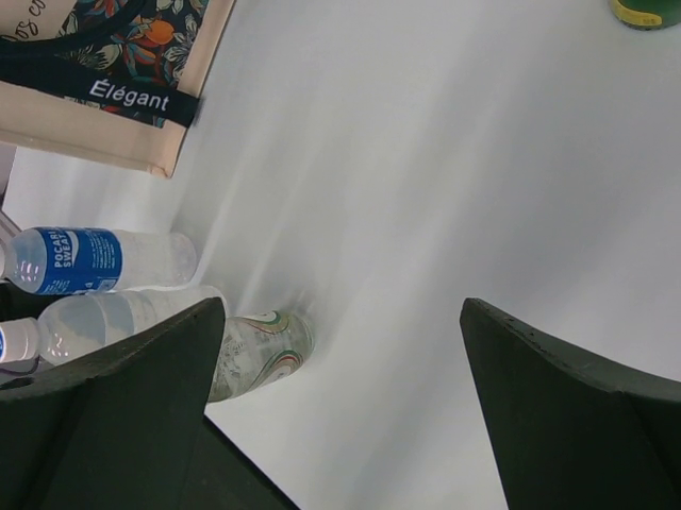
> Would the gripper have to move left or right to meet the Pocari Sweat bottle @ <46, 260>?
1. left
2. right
1.
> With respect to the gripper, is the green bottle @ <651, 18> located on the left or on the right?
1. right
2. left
1.
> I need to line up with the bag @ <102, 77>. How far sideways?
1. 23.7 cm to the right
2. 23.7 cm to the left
2.
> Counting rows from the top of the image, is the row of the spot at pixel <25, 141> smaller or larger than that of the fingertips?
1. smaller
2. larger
1.
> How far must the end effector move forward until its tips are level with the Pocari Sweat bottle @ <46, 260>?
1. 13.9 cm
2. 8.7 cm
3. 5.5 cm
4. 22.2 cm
1.
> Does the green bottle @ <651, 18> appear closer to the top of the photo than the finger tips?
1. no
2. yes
2.
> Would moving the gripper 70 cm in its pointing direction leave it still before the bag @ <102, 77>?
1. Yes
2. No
2.
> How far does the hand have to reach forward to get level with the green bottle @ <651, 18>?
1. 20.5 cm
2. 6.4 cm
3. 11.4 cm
1.
